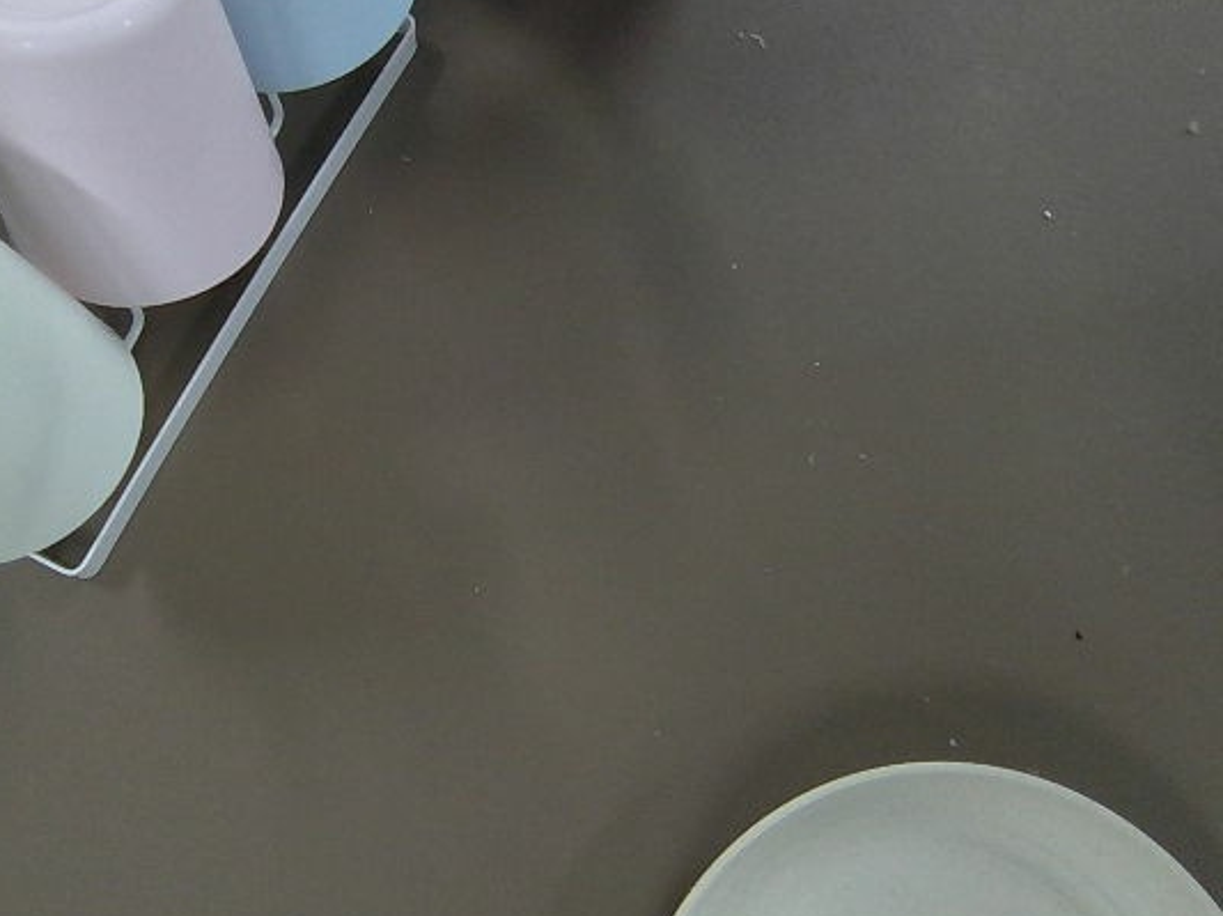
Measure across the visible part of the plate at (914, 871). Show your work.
Real size ≈ 14.8 cm
Opposite edges: (705, 873), (1187, 873)
Apparent size = 1187 − 705 = 482 px
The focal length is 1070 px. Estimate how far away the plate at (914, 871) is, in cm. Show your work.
Distance from the camera = focal length × real size / apparent size = 1070 × 14.8 / 482 = 32.9 cm
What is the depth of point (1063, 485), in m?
0.37
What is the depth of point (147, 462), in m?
0.35
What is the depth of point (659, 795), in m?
0.34
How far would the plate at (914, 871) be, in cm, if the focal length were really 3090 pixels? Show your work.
Distance from the camera = focal length × real size / apparent size = 3090 × 14.8 / 482 = 94.9 cm
